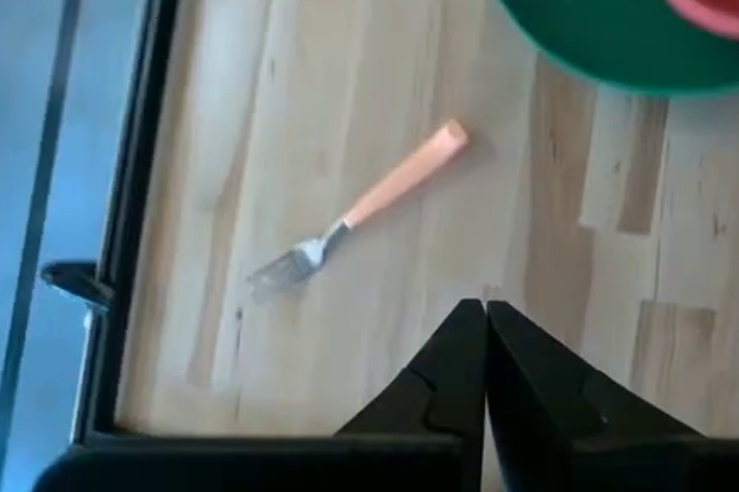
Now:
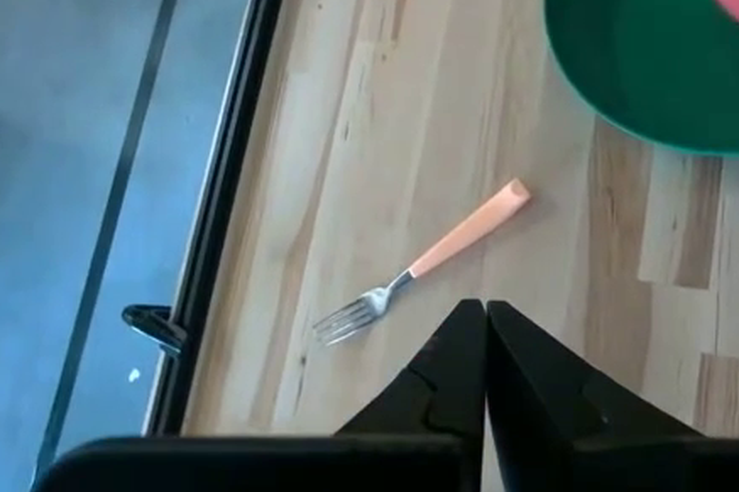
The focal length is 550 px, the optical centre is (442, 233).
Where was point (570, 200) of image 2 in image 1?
[511, 142]
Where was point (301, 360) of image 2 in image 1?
[238, 315]
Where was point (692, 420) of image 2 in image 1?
[631, 370]
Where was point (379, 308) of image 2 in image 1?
[315, 260]
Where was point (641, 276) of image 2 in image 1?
[583, 222]
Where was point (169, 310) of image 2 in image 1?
[94, 266]
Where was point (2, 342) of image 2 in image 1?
out of view
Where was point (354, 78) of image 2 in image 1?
[278, 8]
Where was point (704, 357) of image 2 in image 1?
[643, 304]
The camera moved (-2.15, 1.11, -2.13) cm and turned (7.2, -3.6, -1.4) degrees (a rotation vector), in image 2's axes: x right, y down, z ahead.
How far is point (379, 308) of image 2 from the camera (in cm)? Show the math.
In image 1: (315, 260)
Lens distortion: small
Without the rotation = (315, 260) rotated by (-7.2, 3.6, 1.4) degrees = (348, 327)
Parallax in x = 348 − 379 = -31 px
Pixels from centre = 348 − 442 = -94 px
Depth = (focal length × move right − pixels from centre × move ahead) ÷ parallax = (550 × (-2.15) − (-94) × (-2.13)) ÷ (-31) = (-1182.5 − 200.22) ÷ (-31) = -1382.72 ÷ (-31) = 44.6 cm
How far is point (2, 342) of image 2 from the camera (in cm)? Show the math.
In image 1: out of view, so can't triangulate
Depth ≈ 193.9 cm
